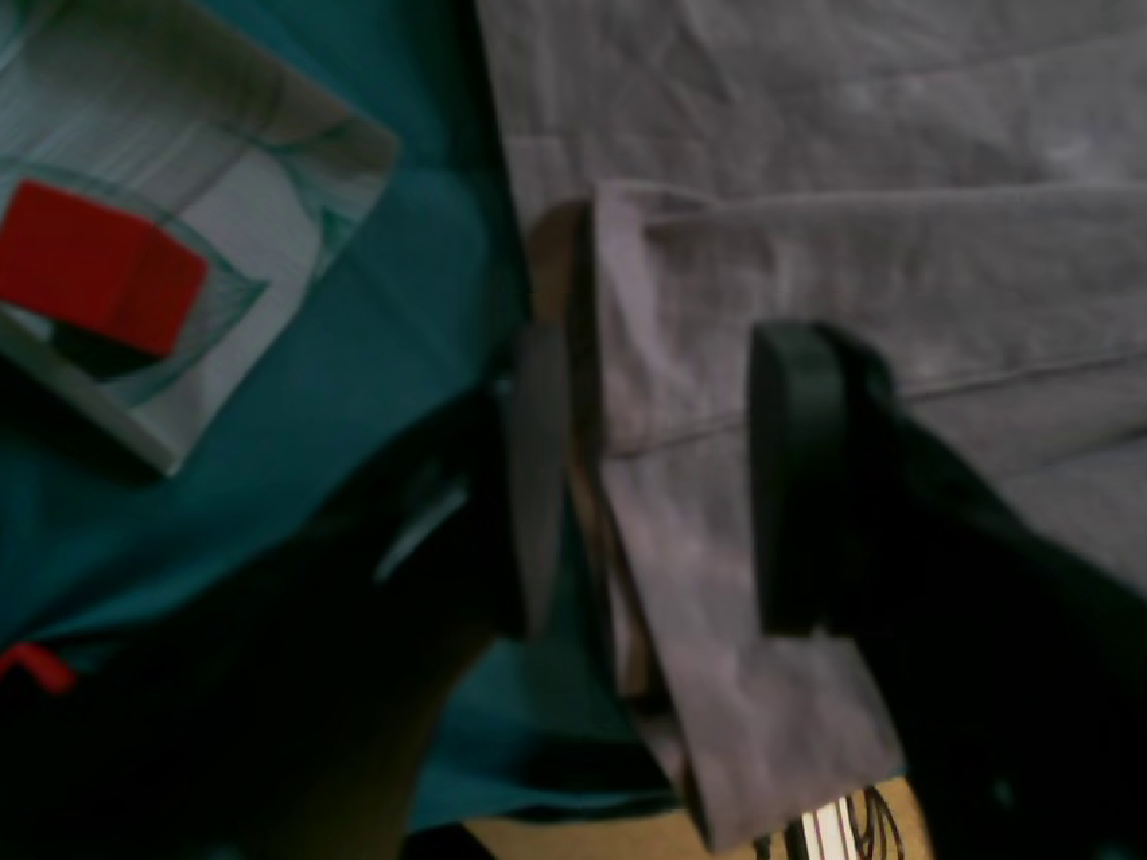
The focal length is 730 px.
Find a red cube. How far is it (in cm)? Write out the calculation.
Position in the image: (90, 265)
Endpoints: (72, 327), (115, 209)
Size in the image = √((115 − 72)² + (327 − 209)²) = 126 px
Real size ≈ 3.0 cm
Distance from the camera = focal length × real size / size in the image = 730 × 3.0 / 126 = 17.4 cm
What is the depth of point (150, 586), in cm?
19.4
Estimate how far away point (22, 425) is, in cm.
19.3
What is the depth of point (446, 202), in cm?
21.1
